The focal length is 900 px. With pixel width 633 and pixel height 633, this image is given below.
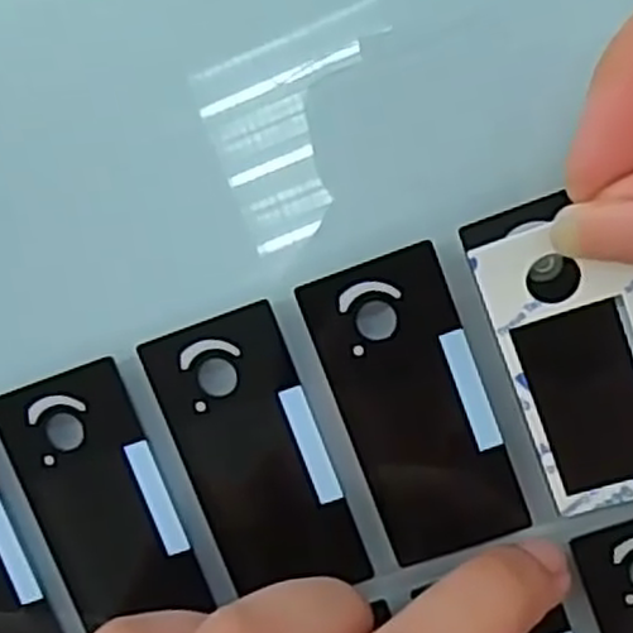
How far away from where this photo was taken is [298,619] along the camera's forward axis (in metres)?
0.14

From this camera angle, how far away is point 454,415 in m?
0.17

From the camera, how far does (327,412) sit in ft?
0.58

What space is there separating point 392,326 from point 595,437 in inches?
1.71

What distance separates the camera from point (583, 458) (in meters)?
0.17

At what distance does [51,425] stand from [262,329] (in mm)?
47

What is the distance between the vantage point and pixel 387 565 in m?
0.18

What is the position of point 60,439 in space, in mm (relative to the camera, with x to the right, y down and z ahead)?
(-51, 24, 181)

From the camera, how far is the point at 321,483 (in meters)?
0.18

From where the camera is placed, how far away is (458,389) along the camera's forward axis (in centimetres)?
17.3

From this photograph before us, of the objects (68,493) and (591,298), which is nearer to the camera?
(591,298)

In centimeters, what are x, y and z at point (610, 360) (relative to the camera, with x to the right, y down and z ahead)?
(5.4, 0.8, 16.4)

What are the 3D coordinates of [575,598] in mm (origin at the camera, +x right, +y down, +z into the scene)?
(52, 56, 180)

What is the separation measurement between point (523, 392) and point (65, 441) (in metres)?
0.09

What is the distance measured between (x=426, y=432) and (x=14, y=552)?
0.284ft

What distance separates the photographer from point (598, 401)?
167mm

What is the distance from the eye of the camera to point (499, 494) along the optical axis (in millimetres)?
177

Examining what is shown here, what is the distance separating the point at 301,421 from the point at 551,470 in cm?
4.9

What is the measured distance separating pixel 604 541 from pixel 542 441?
0.03 metres

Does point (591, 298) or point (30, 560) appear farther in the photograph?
point (30, 560)
